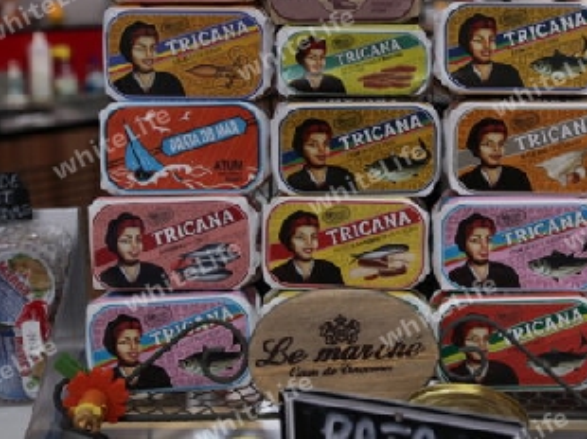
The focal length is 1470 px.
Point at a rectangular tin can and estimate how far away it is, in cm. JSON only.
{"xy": [175, 243], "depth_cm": 93.5}
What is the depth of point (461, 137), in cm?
92.9
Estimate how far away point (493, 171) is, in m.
0.94
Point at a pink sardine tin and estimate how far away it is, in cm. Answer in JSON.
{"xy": [519, 245], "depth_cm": 93.4}
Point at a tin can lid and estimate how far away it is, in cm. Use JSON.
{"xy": [470, 400], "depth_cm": 83.0}
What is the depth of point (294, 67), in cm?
93.5
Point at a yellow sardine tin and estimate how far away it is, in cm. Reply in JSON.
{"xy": [531, 148], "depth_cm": 93.1}
